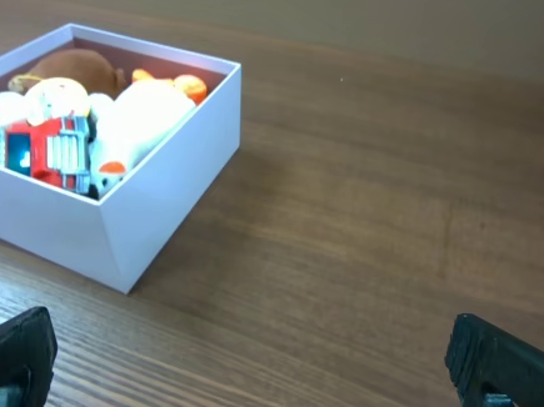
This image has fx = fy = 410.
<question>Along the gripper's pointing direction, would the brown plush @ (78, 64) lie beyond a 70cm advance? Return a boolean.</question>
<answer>false</answer>
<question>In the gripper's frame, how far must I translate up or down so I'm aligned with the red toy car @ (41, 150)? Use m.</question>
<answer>down 0.022m</answer>
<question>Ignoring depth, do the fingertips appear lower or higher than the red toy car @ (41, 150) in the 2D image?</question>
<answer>lower</answer>
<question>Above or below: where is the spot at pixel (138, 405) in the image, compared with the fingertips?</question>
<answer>below</answer>
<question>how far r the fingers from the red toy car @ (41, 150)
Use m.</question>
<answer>about 0.233m</answer>
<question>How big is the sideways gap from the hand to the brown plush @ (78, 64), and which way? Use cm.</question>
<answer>left 16.2cm</answer>
